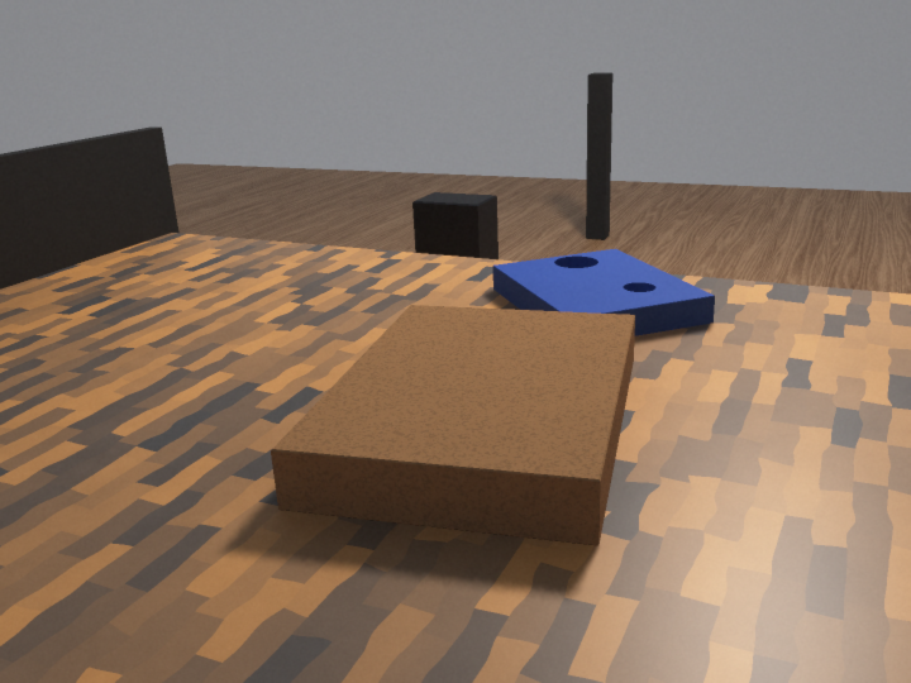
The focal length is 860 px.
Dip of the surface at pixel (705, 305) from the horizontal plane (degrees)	90
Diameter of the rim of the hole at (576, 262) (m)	0.04
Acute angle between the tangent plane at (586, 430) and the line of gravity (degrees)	90
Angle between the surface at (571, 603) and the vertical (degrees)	90
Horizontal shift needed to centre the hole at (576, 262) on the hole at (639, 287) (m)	0.10
